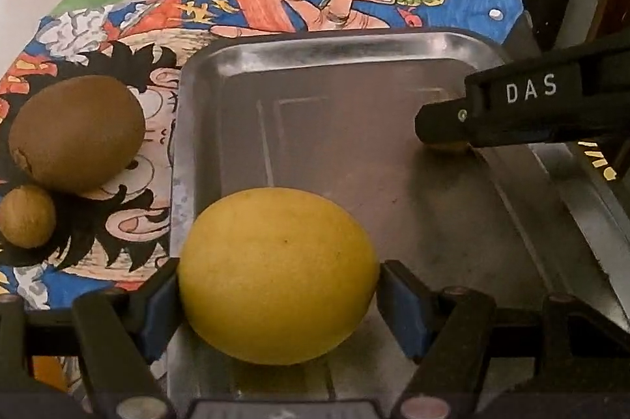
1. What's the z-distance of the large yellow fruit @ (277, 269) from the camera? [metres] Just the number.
0.119
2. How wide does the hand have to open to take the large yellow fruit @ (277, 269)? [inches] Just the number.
2.1
